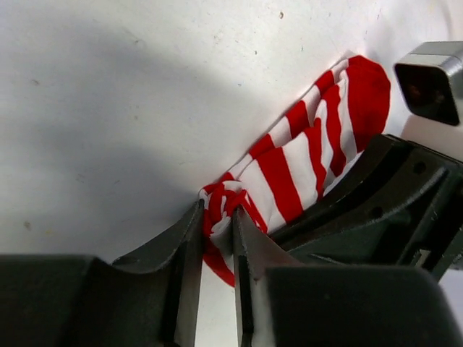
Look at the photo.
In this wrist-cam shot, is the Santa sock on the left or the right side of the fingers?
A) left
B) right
B)

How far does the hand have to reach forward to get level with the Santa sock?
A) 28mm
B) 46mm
A)

